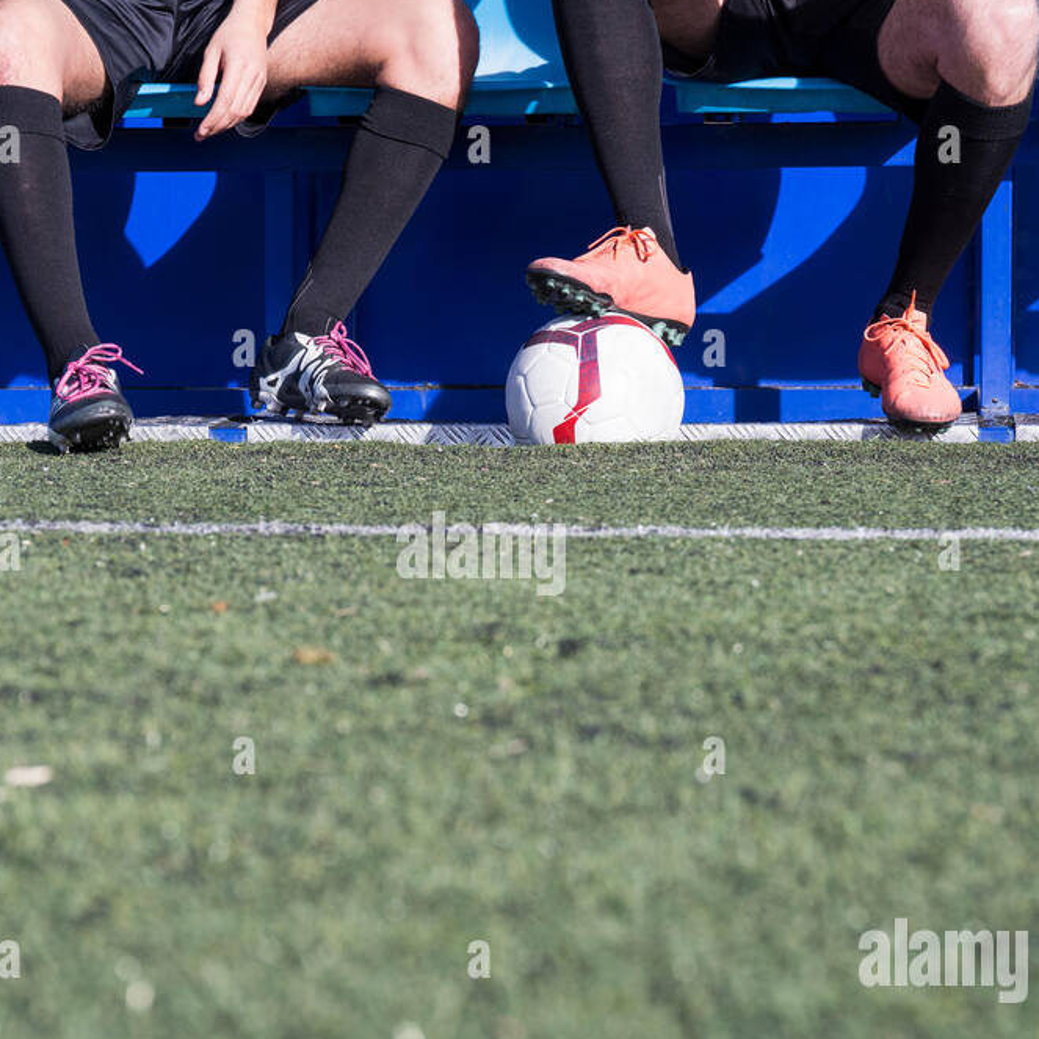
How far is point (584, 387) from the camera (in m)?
3.89
